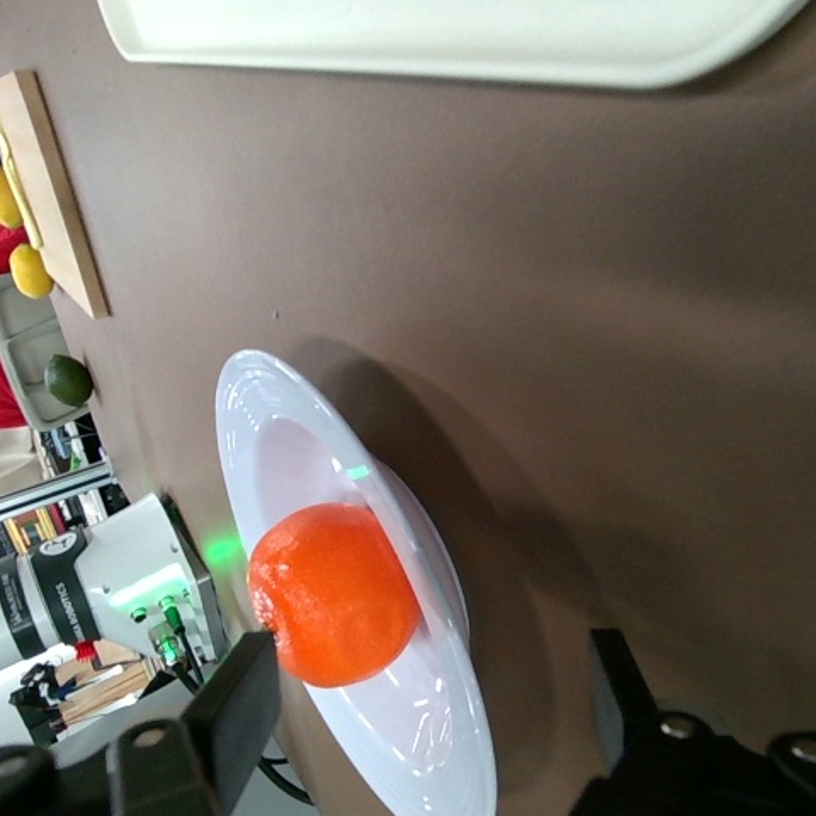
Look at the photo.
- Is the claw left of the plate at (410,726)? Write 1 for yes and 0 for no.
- 0
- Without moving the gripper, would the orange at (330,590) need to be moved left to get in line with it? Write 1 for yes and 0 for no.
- 0
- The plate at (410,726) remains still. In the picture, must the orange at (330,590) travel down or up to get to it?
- Down
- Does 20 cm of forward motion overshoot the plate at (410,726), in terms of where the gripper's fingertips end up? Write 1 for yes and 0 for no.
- 1
